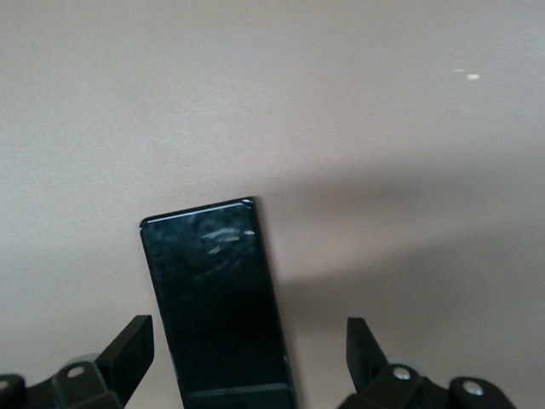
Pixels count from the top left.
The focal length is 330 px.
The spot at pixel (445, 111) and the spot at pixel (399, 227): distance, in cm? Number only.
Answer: 7.2
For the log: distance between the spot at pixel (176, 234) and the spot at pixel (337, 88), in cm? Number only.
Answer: 12.9
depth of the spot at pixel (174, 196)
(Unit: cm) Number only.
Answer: 20.4
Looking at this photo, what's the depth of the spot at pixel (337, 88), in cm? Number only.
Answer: 19.0
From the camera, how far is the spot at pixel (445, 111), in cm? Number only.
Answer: 18.9
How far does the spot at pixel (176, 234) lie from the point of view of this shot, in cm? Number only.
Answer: 19.9
